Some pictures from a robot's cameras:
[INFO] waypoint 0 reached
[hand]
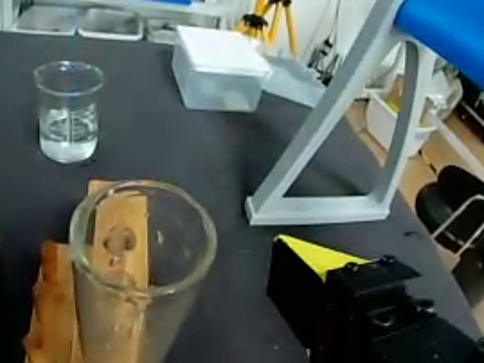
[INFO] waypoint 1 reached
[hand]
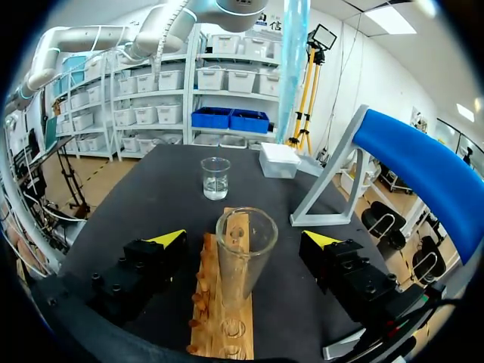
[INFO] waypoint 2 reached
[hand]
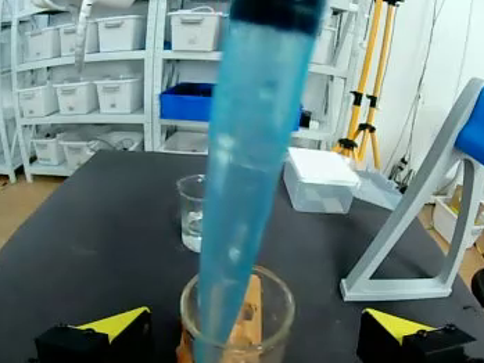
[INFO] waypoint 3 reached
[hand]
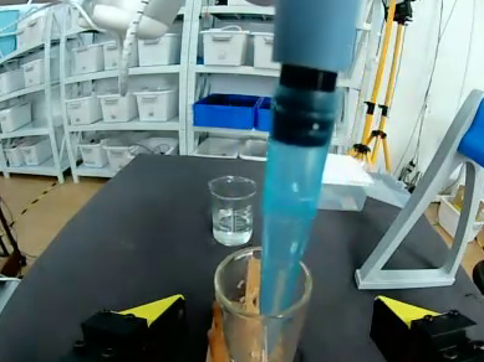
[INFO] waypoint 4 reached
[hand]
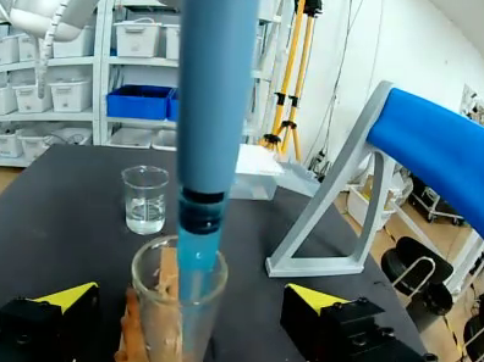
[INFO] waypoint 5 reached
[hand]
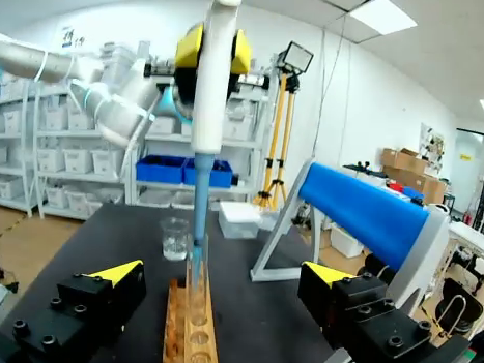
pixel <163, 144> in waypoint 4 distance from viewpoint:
78.9 inches
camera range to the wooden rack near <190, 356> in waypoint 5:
6.8 inches
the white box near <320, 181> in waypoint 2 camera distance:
17.8 inches
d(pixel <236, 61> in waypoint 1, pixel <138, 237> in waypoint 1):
80.1 inches
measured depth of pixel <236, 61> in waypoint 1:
62.4 inches
